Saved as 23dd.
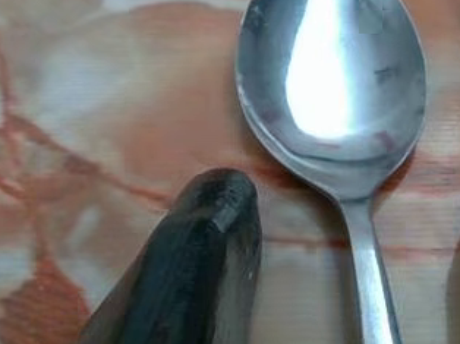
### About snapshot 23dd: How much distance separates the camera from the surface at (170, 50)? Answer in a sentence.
The camera is 0.135 meters from the surface at (170, 50).

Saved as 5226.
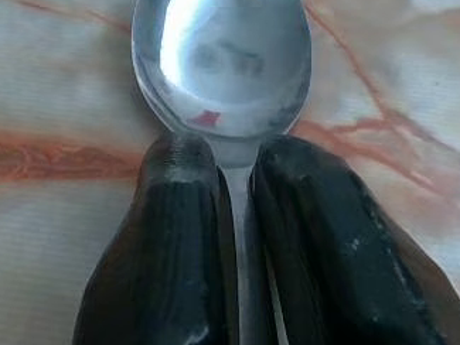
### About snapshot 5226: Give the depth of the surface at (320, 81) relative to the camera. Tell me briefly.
Roughly 0.123 meters.

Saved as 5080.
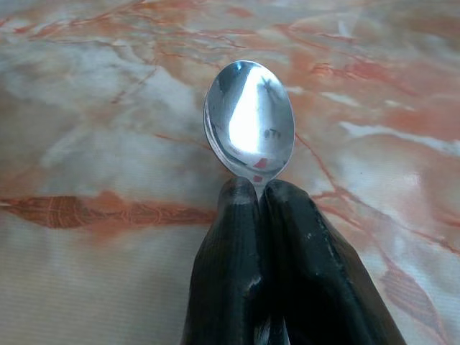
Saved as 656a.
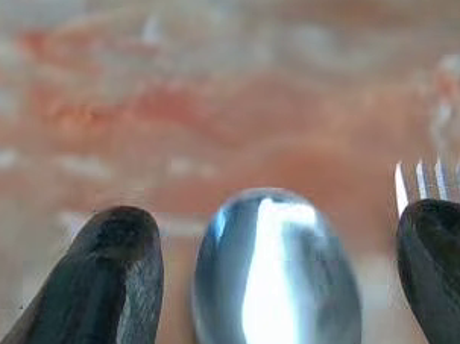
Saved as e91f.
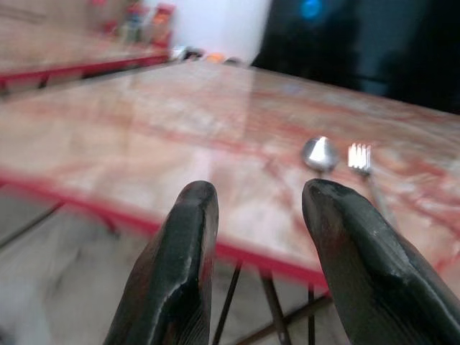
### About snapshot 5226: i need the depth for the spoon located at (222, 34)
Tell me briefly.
Somewhere near 0.128 meters.

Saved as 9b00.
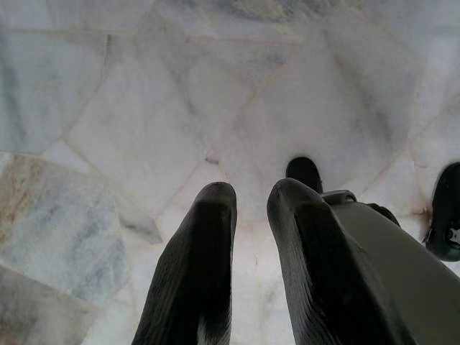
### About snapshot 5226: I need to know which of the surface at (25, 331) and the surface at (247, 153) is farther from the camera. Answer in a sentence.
I think the surface at (247, 153).

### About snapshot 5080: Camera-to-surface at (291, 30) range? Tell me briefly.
0.222 meters or so.

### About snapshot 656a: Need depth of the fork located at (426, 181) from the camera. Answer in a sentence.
It's 0.185 meters away.

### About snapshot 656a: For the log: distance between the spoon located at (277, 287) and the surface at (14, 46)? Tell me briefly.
About 0.170 meters apart.

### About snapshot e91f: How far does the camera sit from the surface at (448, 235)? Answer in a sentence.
The camera is 0.269 meters from the surface at (448, 235).

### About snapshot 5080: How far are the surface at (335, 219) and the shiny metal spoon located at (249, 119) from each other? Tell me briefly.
About 0.056 meters apart.

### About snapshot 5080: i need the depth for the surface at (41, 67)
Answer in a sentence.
The camera is 0.173 meters from the surface at (41, 67).

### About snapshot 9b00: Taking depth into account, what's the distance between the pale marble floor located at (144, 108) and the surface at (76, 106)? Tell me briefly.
Around 0.174 meters.

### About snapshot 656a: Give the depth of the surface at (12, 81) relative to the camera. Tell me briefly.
Somewhere near 0.231 meters.

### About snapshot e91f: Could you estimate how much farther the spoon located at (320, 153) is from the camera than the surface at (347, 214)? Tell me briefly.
by 0.265 meters

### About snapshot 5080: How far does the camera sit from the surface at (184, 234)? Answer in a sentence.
It's 0.107 meters away.

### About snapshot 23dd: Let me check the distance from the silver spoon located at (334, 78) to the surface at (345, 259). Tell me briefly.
Around 0.037 meters, point to point.

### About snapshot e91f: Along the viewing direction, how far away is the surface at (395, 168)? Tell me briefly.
About 0.385 meters.

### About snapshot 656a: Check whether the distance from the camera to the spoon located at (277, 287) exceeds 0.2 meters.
nope

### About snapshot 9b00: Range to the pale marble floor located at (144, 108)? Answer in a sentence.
It's about 0.676 meters away.

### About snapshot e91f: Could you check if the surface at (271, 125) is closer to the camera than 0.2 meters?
nope

